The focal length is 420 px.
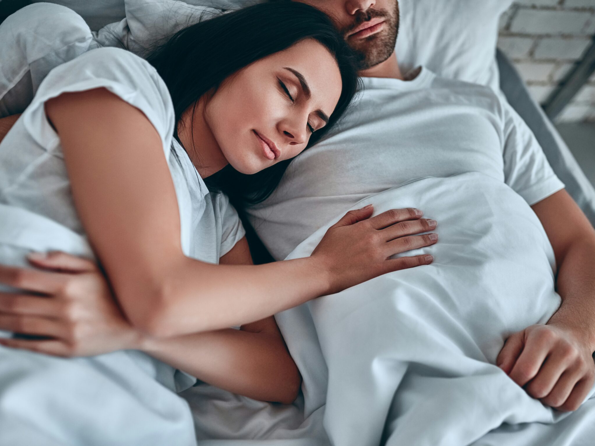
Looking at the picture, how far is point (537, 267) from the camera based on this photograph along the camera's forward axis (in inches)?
31.9

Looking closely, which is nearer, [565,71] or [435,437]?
[435,437]

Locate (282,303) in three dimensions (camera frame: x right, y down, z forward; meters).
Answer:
(-0.02, 0.13, 0.69)

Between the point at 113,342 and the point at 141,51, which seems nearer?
the point at 113,342

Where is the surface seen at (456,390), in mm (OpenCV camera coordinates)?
(226, 237, 589)

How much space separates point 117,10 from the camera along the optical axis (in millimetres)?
1026

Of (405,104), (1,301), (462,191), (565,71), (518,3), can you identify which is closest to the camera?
(1,301)

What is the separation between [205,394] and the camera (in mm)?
803

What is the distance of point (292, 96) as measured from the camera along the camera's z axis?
2.63ft

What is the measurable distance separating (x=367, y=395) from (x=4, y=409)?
0.45 metres

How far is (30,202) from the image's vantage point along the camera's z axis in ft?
2.05

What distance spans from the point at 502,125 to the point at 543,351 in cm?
69

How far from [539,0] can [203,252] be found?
1.66 metres

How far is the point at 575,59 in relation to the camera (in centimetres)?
185

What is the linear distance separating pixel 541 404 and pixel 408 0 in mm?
1186

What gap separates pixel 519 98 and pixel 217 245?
120 cm

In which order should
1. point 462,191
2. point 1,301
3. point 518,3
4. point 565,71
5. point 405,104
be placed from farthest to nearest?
1. point 565,71
2. point 518,3
3. point 405,104
4. point 462,191
5. point 1,301

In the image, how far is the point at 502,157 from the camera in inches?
43.2

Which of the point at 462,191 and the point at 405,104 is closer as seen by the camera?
the point at 462,191

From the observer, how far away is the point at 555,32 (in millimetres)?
1735

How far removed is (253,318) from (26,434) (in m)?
0.30

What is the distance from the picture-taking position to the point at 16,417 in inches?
19.5

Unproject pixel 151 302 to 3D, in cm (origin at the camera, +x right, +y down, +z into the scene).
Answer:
(-19, 10, 55)
